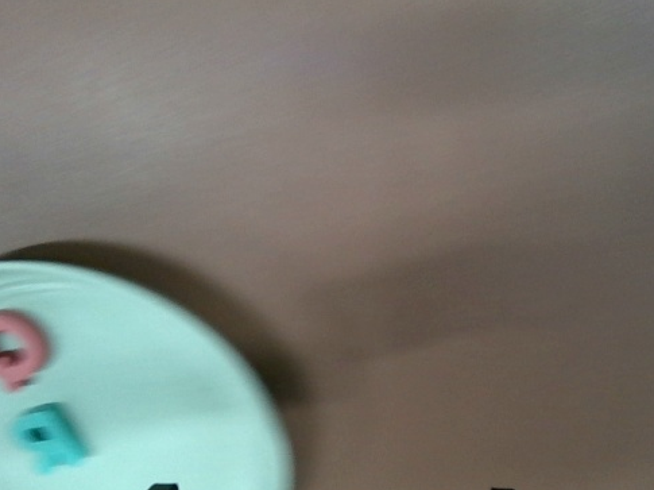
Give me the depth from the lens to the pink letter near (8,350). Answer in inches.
Around 9.3 inches.
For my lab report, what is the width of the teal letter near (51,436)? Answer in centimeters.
Around 2.4 centimeters.
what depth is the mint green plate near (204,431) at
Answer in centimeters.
Around 25.7 centimeters.
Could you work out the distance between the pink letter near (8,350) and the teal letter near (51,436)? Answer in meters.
Around 0.047 meters.
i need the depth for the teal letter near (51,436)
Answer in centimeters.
Around 25.2 centimeters.
